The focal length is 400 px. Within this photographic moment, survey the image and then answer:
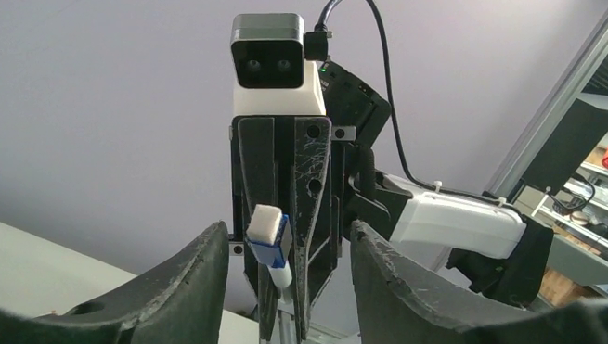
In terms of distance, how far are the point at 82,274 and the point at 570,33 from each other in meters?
0.949

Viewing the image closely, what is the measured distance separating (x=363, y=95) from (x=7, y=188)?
26.85 inches

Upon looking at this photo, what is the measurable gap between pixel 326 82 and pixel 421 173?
1.709ft

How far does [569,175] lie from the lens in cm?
92.4

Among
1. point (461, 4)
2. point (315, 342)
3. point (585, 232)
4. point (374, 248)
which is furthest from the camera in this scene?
point (585, 232)

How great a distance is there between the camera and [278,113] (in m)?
0.251

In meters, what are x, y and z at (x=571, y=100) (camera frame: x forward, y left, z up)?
(0.763, -0.503, 0.134)

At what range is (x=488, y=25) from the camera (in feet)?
2.345

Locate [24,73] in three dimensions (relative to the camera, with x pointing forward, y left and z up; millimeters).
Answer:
(637, 456, 160)

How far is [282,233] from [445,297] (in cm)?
7.1

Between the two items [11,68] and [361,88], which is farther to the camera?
[11,68]

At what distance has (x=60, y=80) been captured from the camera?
2.124 feet

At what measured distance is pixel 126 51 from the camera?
0.649 m

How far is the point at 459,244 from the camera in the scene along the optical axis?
1.405 feet

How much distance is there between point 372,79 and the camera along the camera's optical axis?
712 millimetres

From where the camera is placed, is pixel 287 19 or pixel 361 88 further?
pixel 361 88

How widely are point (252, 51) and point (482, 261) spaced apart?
0.389 m

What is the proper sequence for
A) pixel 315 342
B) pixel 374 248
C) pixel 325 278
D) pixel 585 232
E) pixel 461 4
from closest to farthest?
pixel 374 248
pixel 325 278
pixel 461 4
pixel 315 342
pixel 585 232

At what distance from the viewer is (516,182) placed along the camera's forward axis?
797 mm

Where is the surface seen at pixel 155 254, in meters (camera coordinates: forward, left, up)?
(0.756, 0.287, -0.160)

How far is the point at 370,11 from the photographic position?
2.226ft

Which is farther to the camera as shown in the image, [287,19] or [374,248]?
[287,19]

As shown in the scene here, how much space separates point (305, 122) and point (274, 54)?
43mm
